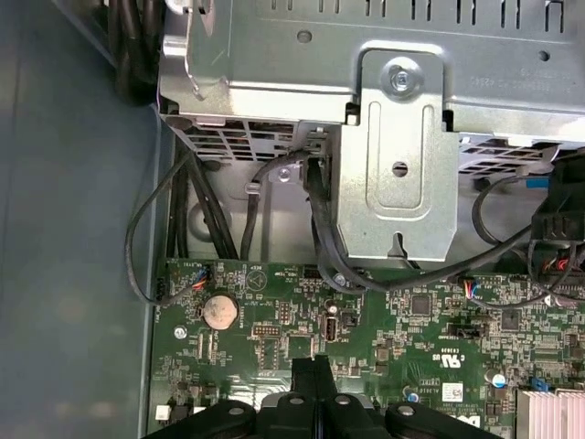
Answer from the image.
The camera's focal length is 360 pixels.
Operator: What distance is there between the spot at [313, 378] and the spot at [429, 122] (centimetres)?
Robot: ~10.8 centimetres
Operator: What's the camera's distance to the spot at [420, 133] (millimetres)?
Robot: ~145 millimetres
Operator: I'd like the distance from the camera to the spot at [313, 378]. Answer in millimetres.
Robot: ~129 millimetres
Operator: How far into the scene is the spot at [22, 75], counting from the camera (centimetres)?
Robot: ~10.3 centimetres
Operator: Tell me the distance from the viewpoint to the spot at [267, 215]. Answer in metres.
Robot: ~0.237 metres
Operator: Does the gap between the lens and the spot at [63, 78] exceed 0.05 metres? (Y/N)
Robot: Y
